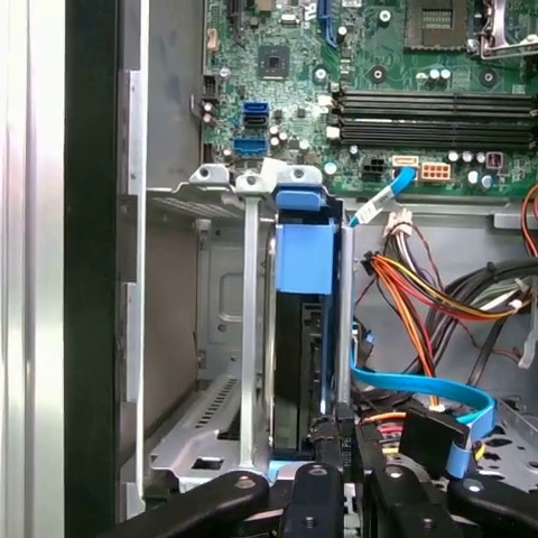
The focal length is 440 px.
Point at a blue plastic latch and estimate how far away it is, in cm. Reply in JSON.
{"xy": [304, 258], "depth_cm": 17.1}
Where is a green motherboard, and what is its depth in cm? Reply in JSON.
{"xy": [341, 86], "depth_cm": 29.2}
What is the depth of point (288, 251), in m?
0.17
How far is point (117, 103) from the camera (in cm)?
15.4
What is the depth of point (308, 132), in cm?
30.7
